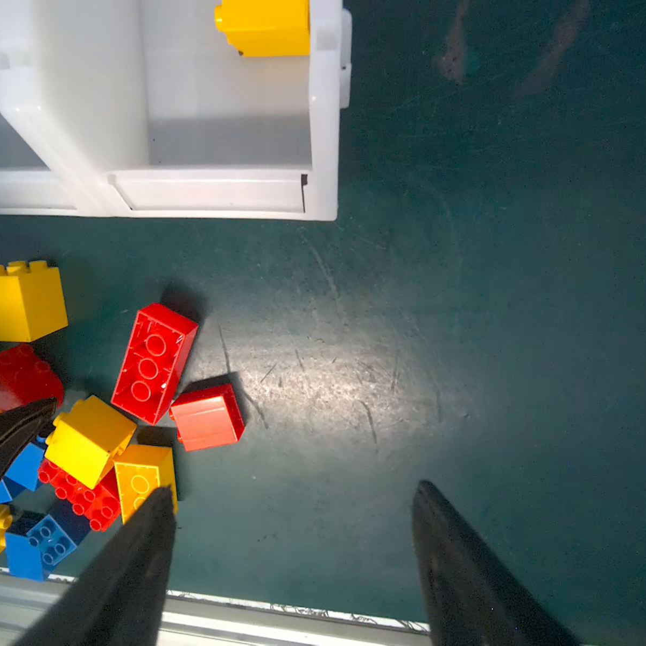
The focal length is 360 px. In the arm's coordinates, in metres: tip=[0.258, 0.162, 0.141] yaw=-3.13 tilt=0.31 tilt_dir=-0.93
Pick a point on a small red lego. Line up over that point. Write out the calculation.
Small red lego: pixel (162, 330)
Where the gripper would land: (321, 342)
Gap right in the picture ≈ -0.094 m
Gap up in the picture ≈ 0.007 m
Picture right, in the arm's axes = (cos(yaw), sin(yaw)) = (cos(-3.13), sin(-3.13)) = (-1.000, -0.012)
Picture up, in the arm's axes = (-sin(yaw), cos(yaw)) = (0.012, -1.000)
Move = gap right × picture right + gap up × picture up = -0.094 × (-1.000, -0.012) + 0.007 × (0.012, -1.000) = (0.094, -0.006) m
Goal = tip + move = (0.258, 0.162) + (0.094, -0.006) = (0.352, 0.156) m
Distance to move = √(0.094² + (-0.006)²) = 0.094 m
Lined up already (within 0.02 m)? 0.094 ≥ 0.02, so no
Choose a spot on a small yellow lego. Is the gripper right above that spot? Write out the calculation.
Small yellow lego: pixel (22, 306)
Where the gripper would land: (321, 342)
Gap right in the picture ≈ -0.177 m
Gap up in the picture ≈ 0.021 m
Picture right, in the arm's axes = (cos(yaw), sin(yaw)) = (cos(-3.13), sin(-3.13)) = (-1.000, -0.012)
Picture up, in the arm's axes = (-sin(yaw), cos(yaw)) = (0.012, -1.000)
Move = gap right × picture right + gap up × picture up = -0.177 × (-1.000, -0.012) + 0.021 × (0.012, -1.000) = (0.177, -0.019) m
Goal = tip + move = (0.258, 0.162) + (0.177, -0.019) = (0.435, 0.143) m
Distance to move = √(0.177² + (-0.019)²) = 0.178 m
Lined up (within 0.02 m)? 0.178 ≥ 0.02, so no
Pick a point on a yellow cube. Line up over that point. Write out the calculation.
Yellow cube: pixel (90, 438)
Where the gripper would land: (321, 342)
Gap right in the picture ≈ -0.145 m
Gap up in the picture ≈ -0.060 m
Picture right, in the arm's axes = (cos(yaw), sin(yaw)) = (cos(-3.13), sin(-3.13)) = (-1.000, -0.012)
Picture up, in the arm's axes = (-sin(yaw), cos(yaw)) = (0.012, -1.000)
Move = gap right × picture right + gap up × picture up = -0.145 × (-1.000, -0.012) + (-0.060) × (0.012, -1.000) = (0.144, 0.062) m
Goal = tip + move = (0.258, 0.162) + (0.144, 0.062) = (0.402, 0.224) m
Distance to move = √(0.144² + 0.062²) = 0.157 m
Lined up already (within 0.02 m)? 0.157 ≥ 0.02, so no
